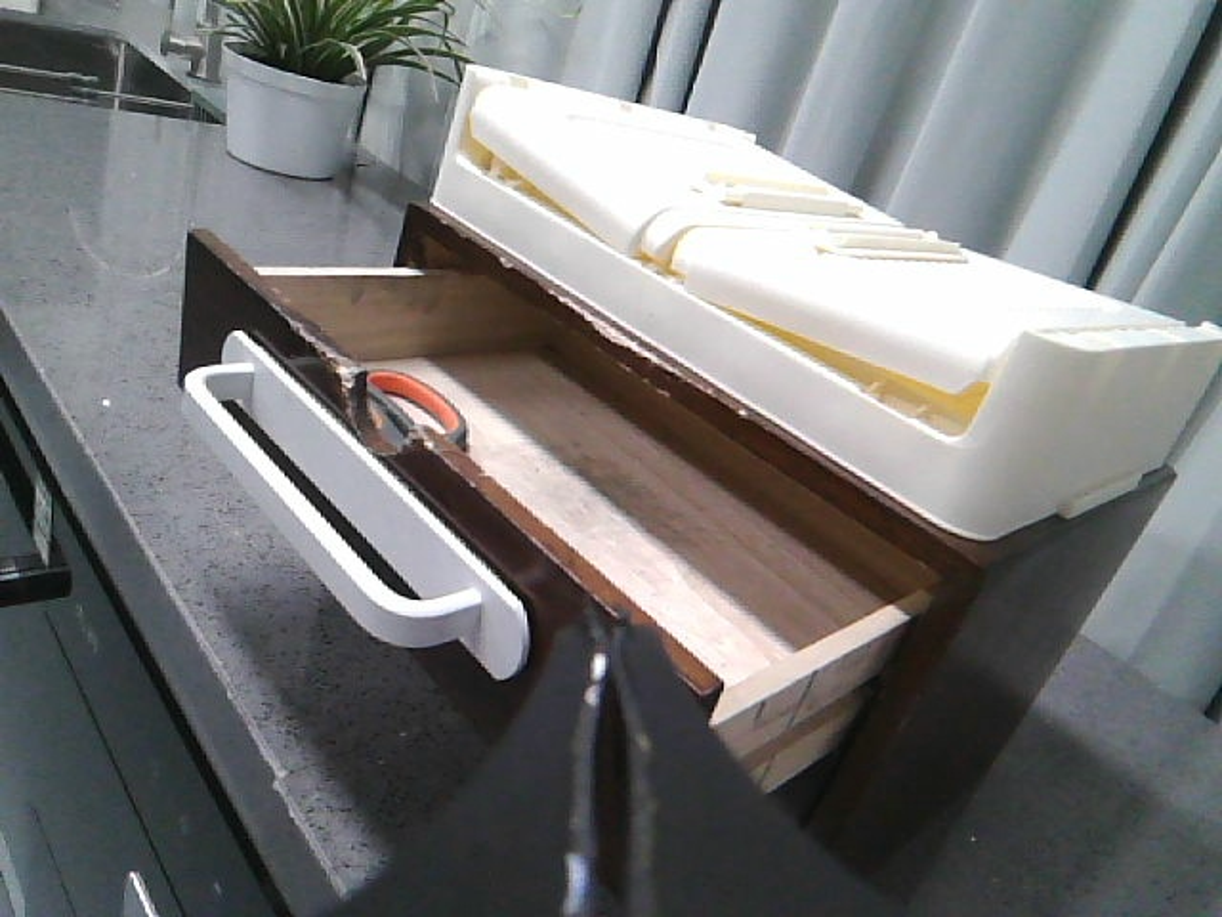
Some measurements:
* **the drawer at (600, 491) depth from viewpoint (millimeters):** 446
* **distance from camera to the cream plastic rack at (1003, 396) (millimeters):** 300
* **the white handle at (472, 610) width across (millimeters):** 40
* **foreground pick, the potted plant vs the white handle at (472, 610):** white handle
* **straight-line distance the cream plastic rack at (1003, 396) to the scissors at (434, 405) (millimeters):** 266
